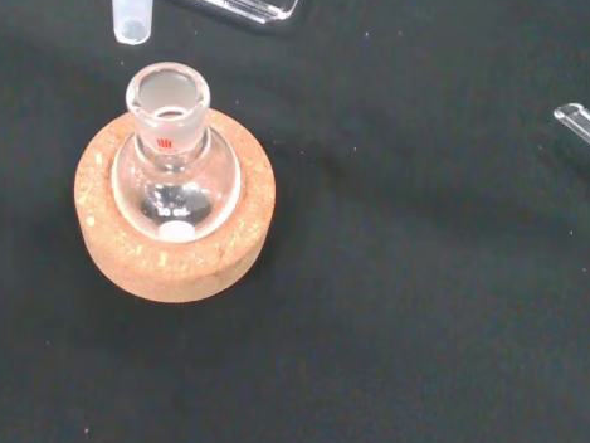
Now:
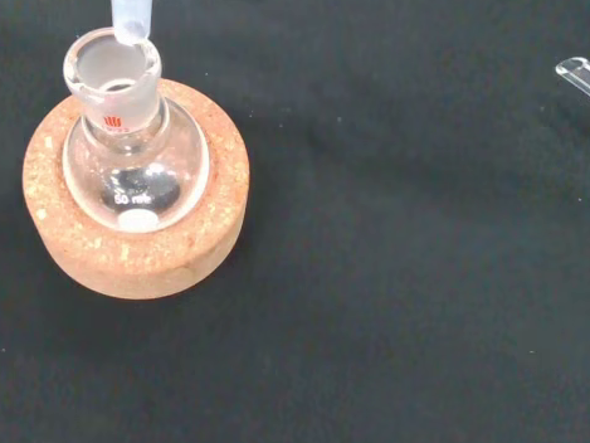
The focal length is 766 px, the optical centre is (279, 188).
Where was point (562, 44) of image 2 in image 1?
[562, 91]
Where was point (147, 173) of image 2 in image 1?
[186, 189]
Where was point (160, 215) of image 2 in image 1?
[195, 228]
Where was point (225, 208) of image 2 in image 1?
[253, 224]
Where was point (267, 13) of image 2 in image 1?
[293, 49]
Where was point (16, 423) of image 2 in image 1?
[57, 408]
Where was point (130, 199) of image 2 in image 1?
[171, 212]
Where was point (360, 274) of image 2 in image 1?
[369, 291]
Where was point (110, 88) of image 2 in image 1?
[162, 114]
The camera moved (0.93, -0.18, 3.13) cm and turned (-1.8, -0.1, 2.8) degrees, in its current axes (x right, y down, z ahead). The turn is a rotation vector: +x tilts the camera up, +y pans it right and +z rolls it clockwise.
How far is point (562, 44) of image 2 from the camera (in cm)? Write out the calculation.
Same point in image 1: (562, 91)
Lens distortion: small
Without the rotation = (562, 91) rotated by (1.8, 0.1, -2.8) degrees = (559, 53)
Shift in y = 53 - 44 = 9 px, too small to triangulate
Estimated depth ≈ 35.8 cm
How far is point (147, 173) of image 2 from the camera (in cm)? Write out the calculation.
Same point in image 1: (186, 189)
Lens distortion: small
Without the rotation = (186, 189) rotated by (1.8, 0.1, -2.8) degrees = (187, 169)
Shift in x = 187 - 147 = 40 px
Pixels from centre = 187 - 279 = -92 px
Depth = (focal length * move right - pixels from centre * move ahead) / shift = (766 * 0.93 - (-92) * 3.13) / 40 = (712.38 - (-287.96)) / 40 = 1000.34 / 40 = 25.0 cm
